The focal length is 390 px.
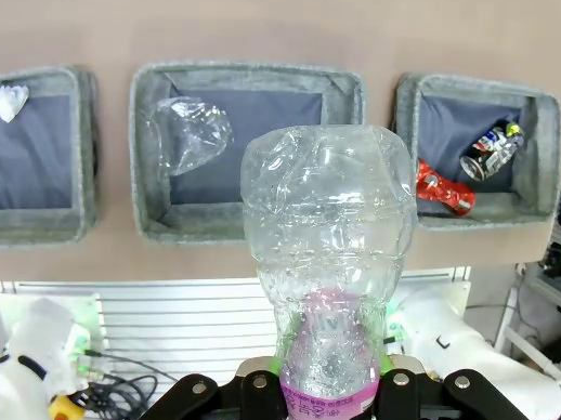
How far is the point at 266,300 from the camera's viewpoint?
0.77 meters

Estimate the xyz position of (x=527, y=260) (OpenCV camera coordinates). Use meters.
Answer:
(0.503, 0.097, 0.687)

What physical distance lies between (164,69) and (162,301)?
0.46 m

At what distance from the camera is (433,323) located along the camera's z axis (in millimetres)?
726

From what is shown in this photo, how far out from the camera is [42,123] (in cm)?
47.4

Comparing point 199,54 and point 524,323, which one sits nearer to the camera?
point 199,54

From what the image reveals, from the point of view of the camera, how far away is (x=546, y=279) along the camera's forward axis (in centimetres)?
159.6

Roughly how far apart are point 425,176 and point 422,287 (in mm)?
375

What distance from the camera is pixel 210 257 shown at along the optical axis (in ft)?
1.89

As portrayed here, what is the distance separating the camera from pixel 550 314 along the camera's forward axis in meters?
1.94

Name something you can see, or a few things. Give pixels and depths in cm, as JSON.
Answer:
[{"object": "bottle", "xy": [325, 249], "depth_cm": 10.9}]

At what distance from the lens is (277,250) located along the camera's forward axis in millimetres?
113

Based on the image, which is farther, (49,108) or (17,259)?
(17,259)

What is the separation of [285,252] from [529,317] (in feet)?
7.78

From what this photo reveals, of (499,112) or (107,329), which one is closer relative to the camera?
(499,112)

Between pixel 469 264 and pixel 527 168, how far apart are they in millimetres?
207

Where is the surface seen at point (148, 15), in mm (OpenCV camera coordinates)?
(-180, -263, 468)

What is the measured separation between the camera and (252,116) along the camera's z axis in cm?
52.6
